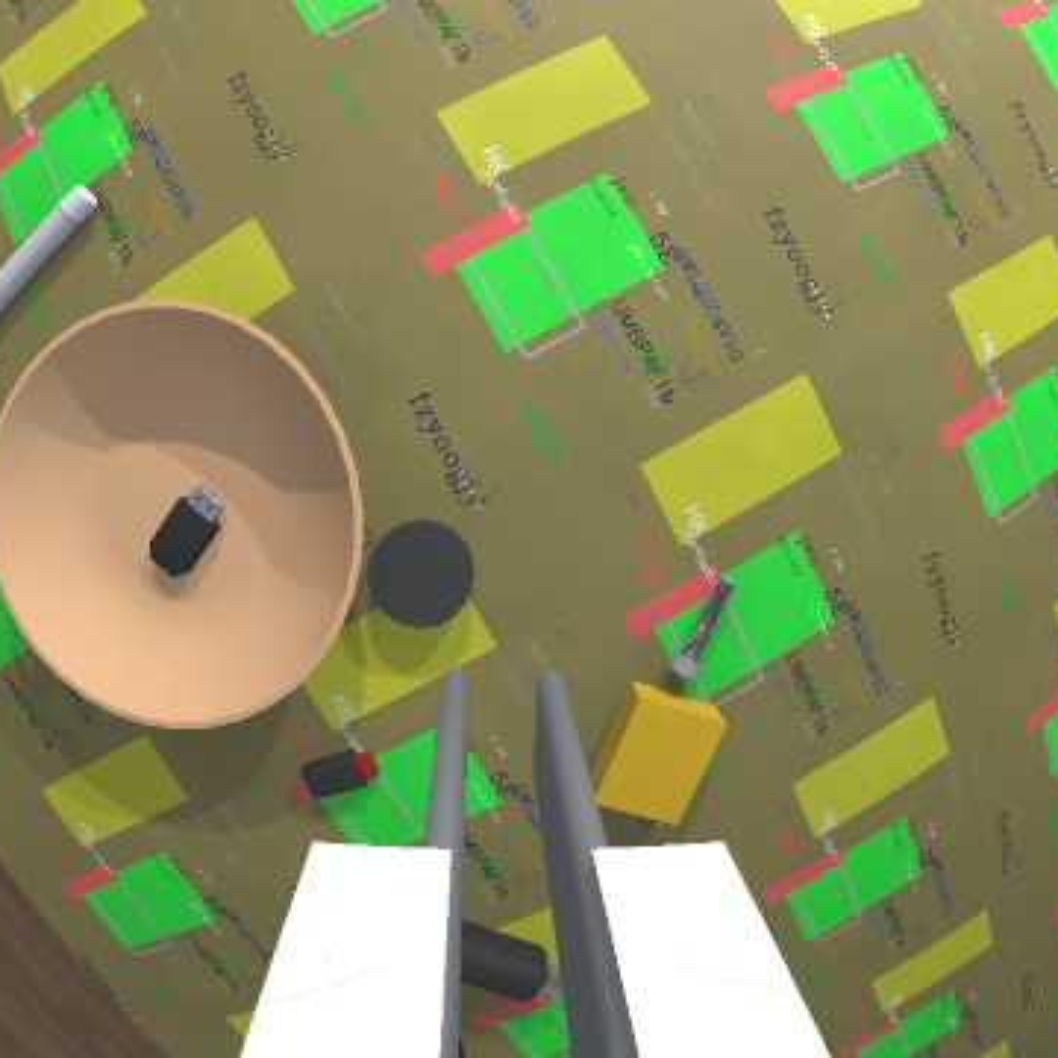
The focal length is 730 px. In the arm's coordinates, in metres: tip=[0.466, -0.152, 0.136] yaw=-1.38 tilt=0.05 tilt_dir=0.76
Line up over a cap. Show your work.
Cap: at (421, 574)
Going straight down, the gripper lands at: (499, 567)
Gap right in the picture ≈ -0.029 m
Gap up in the picture ≈ -0.001 m
Picture right, in the arm's axes = (cos(yaw), sin(yaw)) = (cos(-1.38), sin(-1.38)) = (0.190, -0.982)
Picture up, in the arm's axes = (-sin(yaw), cos(yaw)) = (0.982, 0.190)
Move = gap right × picture right + gap up × picture up = -0.029 × (0.190, -0.982) + (-0.001) × (0.982, 0.190) = (-0.006, 0.028) m
New position = tip + move = (0.466, -0.152) + (-0.006, 0.028) = (0.460, -0.124) m
Distance to move = √((-0.006)² + 0.028²) = 0.029 m
Lined up to begin with (within 0.02 m)? 0.029 ≥ 0.02, so no
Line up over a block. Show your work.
Block: at (656, 753)
Going straight down, the gripper lands at: (499, 567)
Gap right in the picture ≈ 0.064 m
Gap up in the picture ≈ -0.069 m
Picture right, in the arm's axes = (cos(yaw), sin(yaw)) = (cos(-1.38), sin(-1.38)) = (0.190, -0.982)
Picture up, in the arm's axes = (-sin(yaw), cos(yaw)) = (0.982, 0.190)
Move = gap right × picture right + gap up × picture up = 0.064 × (0.190, -0.982) + (-0.069) × (0.982, 0.190) = (-0.056, -0.076) m
New position = tip + move = (0.466, -0.152) + (-0.056, -0.076) = (0.410, -0.228) m
Distance to move = √((-0.056)² + (-0.076)²) = 0.094 m
Lined up to begin with (within 0.02 m)? 0.094 ≥ 0.02, so no
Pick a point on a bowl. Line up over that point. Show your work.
Bowl: at (119, 480)
Going straight down, the gripper lands at: (499, 567)
Gap right in the picture ≈ -0.158 m
Gap up in the picture ≈ 0.032 m
Picture right, in the arm's axes = (cos(yaw), sin(yaw)) = (cos(-1.38), sin(-1.38)) = (0.190, -0.982)
Picture up, in the arm's axes = (-sin(yaw), cos(yaw)) = (0.982, 0.190)
Move = gap right × picture right + gap up × picture up = -0.158 × (0.190, -0.982) + 0.032 × (0.982, 0.190) = (0.001, 0.161) m
New position = tip + move = (0.466, -0.152) + (0.001, 0.161) = (0.467, 0.009) m
Distance to move = √(0.001² + 0.161²) = 0.161 m
Lined up to begin with (within 0.02 m)? 0.161 ≥ 0.02, so no
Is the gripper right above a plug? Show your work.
Plug: at (339, 774)
Going straight down, the gripper lands at: (499, 567)
Gap right in the picture ≈ -0.064 m
Gap up in the picture ≈ -0.088 m
Picture right, in the arm's axes = (cos(yaw), sin(yaw)) = (cos(-1.38), sin(-1.38)) = (0.190, -0.982)
Picture up, in the arm's axes = (-sin(yaw), cos(yaw)) = (0.982, 0.190)
Move = gap right × picture right + gap up × picture up = -0.064 × (0.190, -0.982) + (-0.088) × (0.982, 0.190) = (-0.099, 0.046) m
New position = tip + move = (0.466, -0.152) + (-0.099, 0.046) = (0.367, -0.106) m
Distance to move = √((-0.099)² + 0.046²) = 0.109 m
Lined up (within 0.02 m)? 0.109 ≥ 0.02, so no
